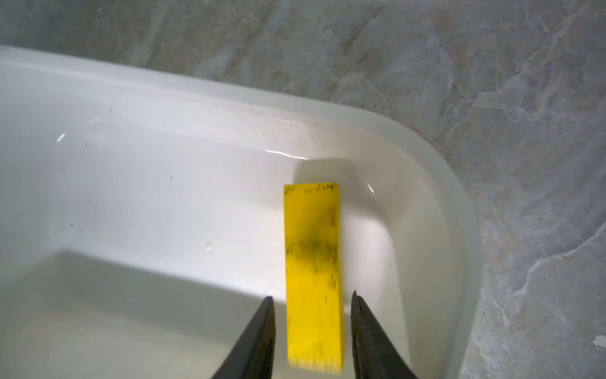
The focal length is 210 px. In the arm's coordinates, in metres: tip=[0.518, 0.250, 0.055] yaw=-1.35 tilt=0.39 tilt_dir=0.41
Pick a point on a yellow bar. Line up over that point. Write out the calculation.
Yellow bar: at (313, 249)
Where the gripper would land: (311, 290)
Offset right in the picture: about 0.001 m
Offset up in the picture: about 0.020 m
Picture right, in the arm's axes = (cos(yaw), sin(yaw)) = (cos(-1.35), sin(-1.35)) = (0.219, -0.976)
Picture up, in the arm's axes = (-sin(yaw), cos(yaw)) = (0.976, 0.219)
Move = offset right * picture right + offset up * picture up = 0.001 * (0.219, -0.976) + 0.020 * (0.976, 0.219) = (0.020, 0.003) m
Goal = tip + move = (0.518, 0.250) + (0.020, 0.003) = (0.538, 0.253) m
Length of the move = sqrt(0.020^2 + 0.003^2) = 0.02022 m
Lined up already (within 0.02 m)? 0.02022 >= 0.02, so no
